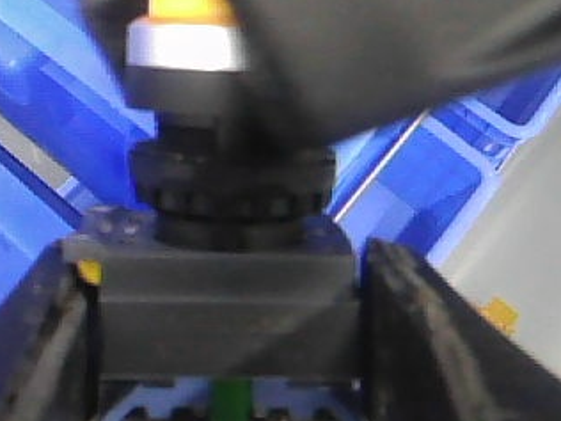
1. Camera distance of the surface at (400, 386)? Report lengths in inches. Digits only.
4.2
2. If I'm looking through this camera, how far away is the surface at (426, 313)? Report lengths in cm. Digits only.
10.3
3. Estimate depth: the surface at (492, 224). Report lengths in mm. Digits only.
1306
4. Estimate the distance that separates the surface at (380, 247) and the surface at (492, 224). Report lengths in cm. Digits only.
122.1
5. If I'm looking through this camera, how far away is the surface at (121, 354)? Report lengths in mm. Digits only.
113
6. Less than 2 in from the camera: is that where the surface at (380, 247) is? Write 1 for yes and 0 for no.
0
